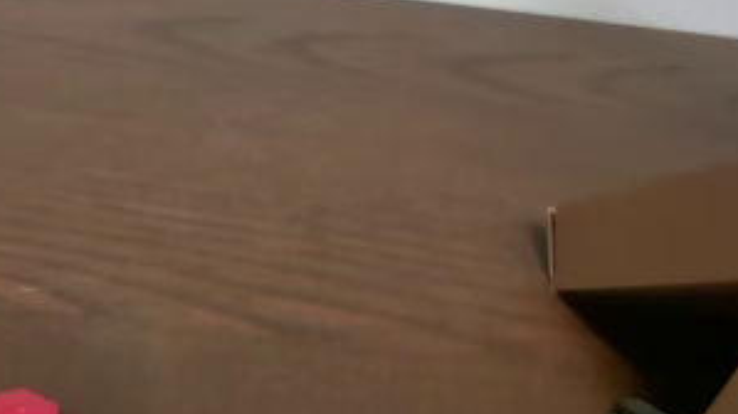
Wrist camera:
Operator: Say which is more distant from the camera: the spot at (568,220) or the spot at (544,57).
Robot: the spot at (544,57)
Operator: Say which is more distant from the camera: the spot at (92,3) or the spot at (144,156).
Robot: the spot at (92,3)
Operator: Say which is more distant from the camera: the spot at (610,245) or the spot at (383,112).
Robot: the spot at (383,112)
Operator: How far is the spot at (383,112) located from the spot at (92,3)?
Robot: 0.208 m
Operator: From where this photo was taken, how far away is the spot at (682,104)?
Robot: 0.555 m
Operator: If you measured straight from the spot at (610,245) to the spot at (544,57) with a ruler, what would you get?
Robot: 0.260 m
